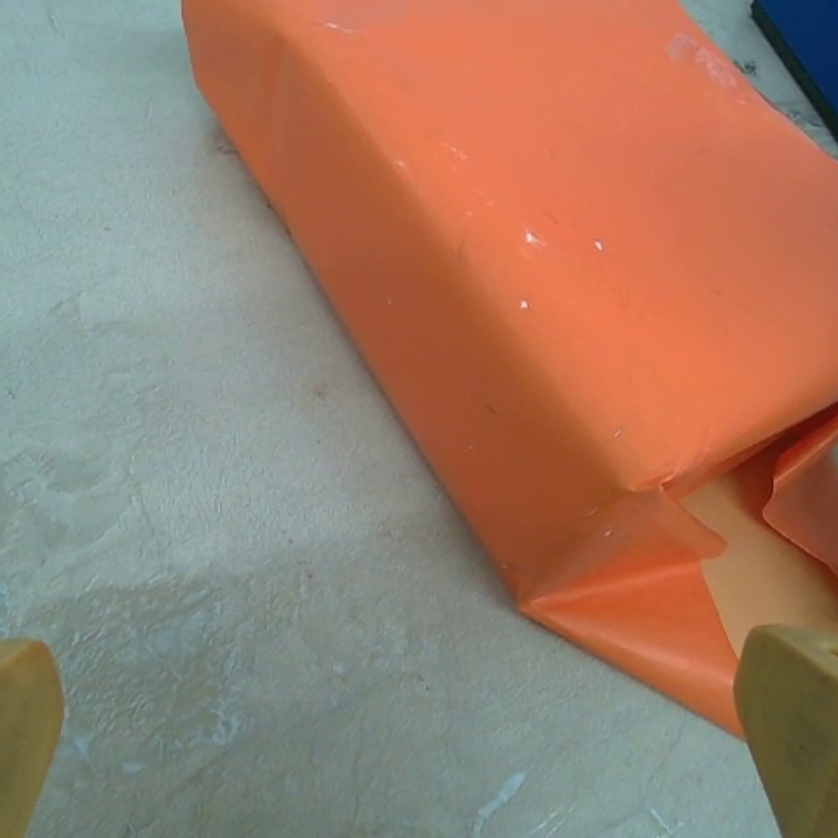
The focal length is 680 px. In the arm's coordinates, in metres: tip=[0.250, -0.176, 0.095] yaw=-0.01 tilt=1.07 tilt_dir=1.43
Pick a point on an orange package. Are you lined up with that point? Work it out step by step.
Orange package: pixel (624, 301)
Spot straight below the gripper: (310, 750)
Gap right in the image ≈ 0.057 m
Gap up in the image ≈ 0.087 m
Image right, in the arm's axes = (cos(yaw), sin(yaw)) = (cos(-0.01), sin(-0.01)) = (1.000, -0.010)
Image up, in the arm's axes = (-sin(yaw), cos(yaw)) = (0.010, 1.000)
Move = gap right × image right + gap up × image up = 0.057 × (1.000, -0.010) + 0.087 × (0.010, 1.000) = (0.058, 0.086) m
Goal = tip + move = (0.250, -0.176) + (0.058, 0.086) = (0.308, -0.090) m
Distance to move = √(0.058² + 0.086²) = 0.104 m
Lined up (within 0.02 m)? 0.104 ≥ 0.02, so no
